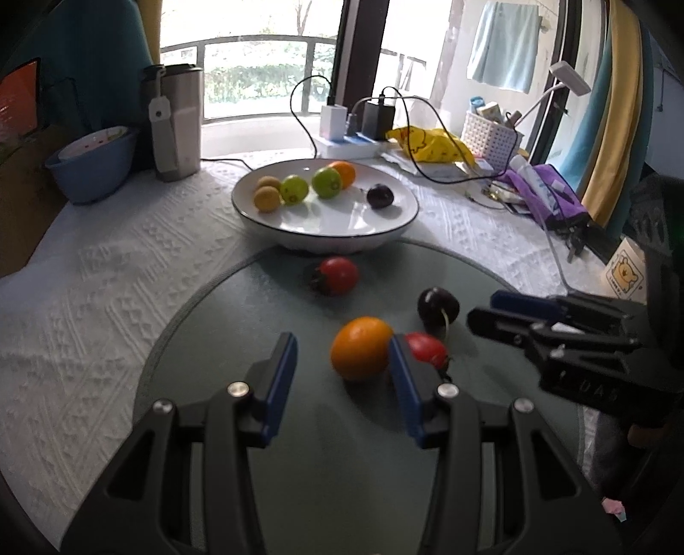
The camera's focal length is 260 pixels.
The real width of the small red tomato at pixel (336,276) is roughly 3 cm.
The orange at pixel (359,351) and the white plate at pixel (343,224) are 14 cm apart.
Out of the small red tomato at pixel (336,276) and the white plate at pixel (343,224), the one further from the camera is the white plate.
